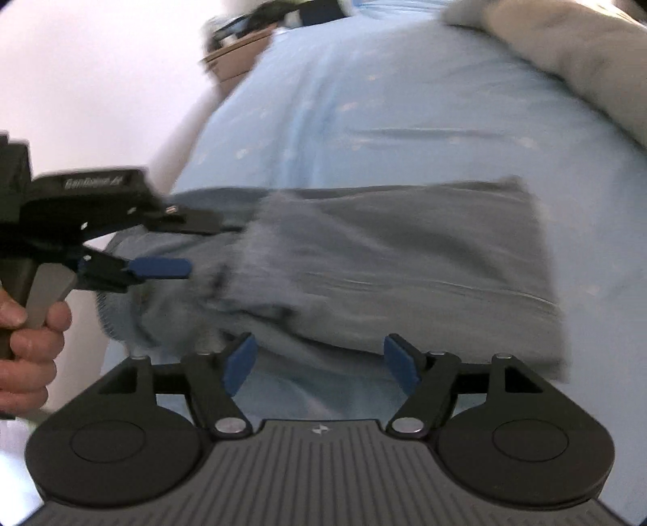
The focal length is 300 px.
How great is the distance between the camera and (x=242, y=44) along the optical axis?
1.045m

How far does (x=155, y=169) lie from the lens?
100.0cm

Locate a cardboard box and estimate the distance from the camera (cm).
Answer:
[239, 57], 109.7 cm

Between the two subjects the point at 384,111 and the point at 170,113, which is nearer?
the point at 384,111

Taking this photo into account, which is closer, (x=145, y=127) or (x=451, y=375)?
(x=451, y=375)

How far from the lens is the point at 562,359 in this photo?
0.574 ft

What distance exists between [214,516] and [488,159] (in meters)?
0.386

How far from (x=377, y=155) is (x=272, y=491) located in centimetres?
38.3

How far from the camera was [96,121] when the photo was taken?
70.9 cm

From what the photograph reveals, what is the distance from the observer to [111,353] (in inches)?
13.48

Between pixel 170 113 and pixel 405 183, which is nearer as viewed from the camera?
pixel 405 183

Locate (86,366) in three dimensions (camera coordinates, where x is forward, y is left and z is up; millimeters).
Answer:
(683, 741, -304)

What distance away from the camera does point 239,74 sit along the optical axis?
3.859 feet

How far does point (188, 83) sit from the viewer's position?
3.624 feet

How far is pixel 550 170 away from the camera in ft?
0.887

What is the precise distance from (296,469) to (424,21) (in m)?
0.987

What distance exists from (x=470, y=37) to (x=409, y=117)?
1.322ft

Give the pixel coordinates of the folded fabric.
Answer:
(404, 259)

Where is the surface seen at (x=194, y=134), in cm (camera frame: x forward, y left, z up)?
(118.6, 59.4, 60.5)
